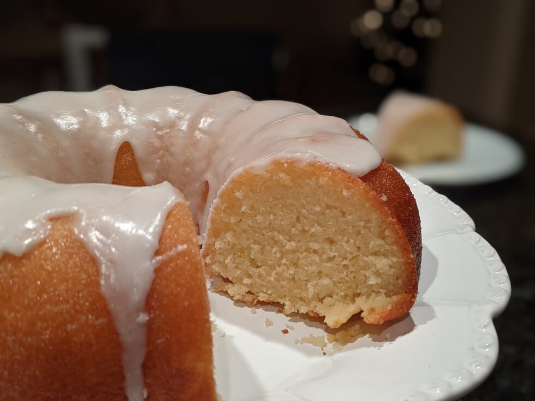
Prompt: The white ceramic plate at (472, 157): how long?
Response: Approximately 6.8 inches

Prompt: What's the straight distance from the cake crumb at (342, 337) over to the white ceramic plate at (472, 157)?
Response: Approximately 18.5 inches

Prompt: From where this photo was taken, how far away is the cake crumb at (342, 337)?
Response: Approximately 15.3 inches

Prompt: Tell me the distance from the viewpoint to the white ceramic plate at (472, 157).
Response: Approximately 32.1 inches

